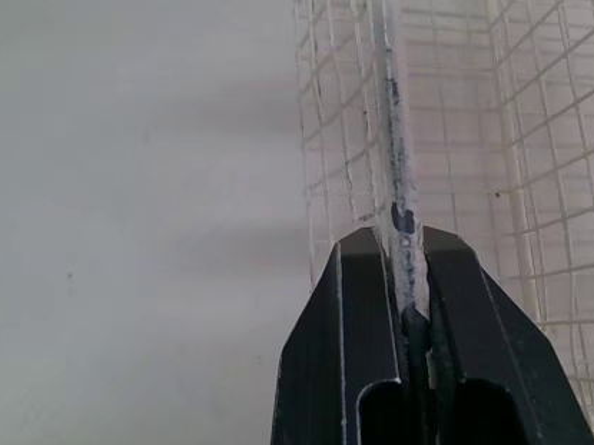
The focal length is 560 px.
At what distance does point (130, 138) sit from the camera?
171 millimetres

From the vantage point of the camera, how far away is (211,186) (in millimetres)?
172

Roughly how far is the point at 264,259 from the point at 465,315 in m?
0.109

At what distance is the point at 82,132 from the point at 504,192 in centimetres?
13.5

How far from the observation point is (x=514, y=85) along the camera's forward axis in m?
0.194

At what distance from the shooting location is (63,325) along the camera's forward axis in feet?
0.520

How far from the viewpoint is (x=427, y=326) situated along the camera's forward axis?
0.227 feet

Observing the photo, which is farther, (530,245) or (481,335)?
(530,245)

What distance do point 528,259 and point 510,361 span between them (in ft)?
0.420

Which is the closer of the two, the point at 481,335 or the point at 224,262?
the point at 481,335

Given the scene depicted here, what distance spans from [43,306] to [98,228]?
26 mm

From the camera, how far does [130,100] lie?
173 mm

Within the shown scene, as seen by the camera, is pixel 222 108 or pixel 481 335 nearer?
pixel 481 335

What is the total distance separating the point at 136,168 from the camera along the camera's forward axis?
0.170 m

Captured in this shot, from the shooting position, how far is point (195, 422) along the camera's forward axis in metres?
0.158

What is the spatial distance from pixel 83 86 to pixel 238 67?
47 mm

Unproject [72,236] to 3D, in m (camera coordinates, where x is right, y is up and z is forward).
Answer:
(-0.064, -0.004, 0.163)

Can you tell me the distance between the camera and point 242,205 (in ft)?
0.566

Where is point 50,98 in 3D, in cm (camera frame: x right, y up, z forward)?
(-7.2, 3.7, 17.0)

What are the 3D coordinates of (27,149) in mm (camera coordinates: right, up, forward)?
(-77, 21, 166)
